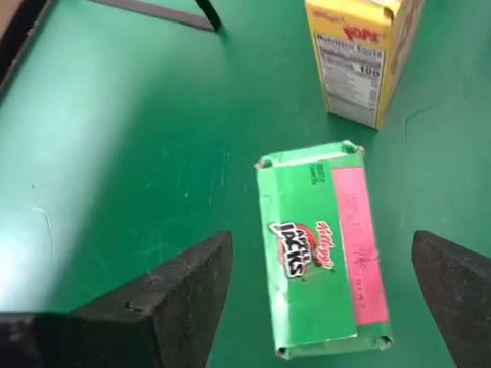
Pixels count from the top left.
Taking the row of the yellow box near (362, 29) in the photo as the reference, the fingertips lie below it.
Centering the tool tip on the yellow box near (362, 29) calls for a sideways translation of 2.0 centimeters to the right.
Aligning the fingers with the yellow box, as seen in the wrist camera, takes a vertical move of 7.1 centimeters up.
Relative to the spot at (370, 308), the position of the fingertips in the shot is higher.
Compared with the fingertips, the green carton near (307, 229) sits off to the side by 0.5 centimeters to the left.
